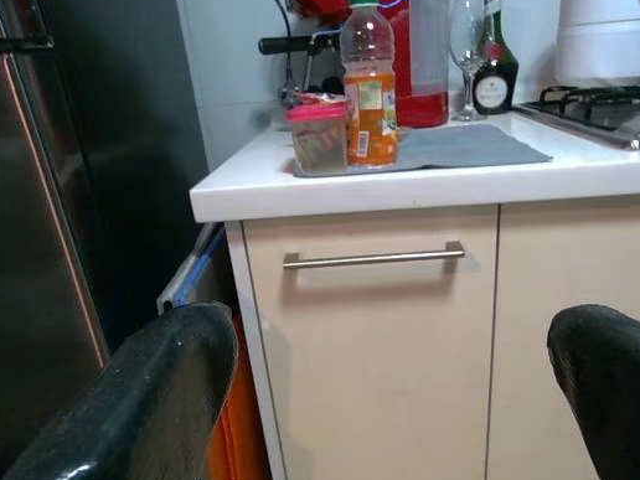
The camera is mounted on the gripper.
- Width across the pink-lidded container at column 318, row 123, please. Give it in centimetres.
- The pink-lidded container at column 318, row 123: about 5.6 centimetres.
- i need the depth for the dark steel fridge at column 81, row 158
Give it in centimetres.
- Around 55.9 centimetres.
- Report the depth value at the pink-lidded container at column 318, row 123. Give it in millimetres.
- It's roughly 535 millimetres from the lens.
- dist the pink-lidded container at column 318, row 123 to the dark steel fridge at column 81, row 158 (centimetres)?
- 26.6 centimetres
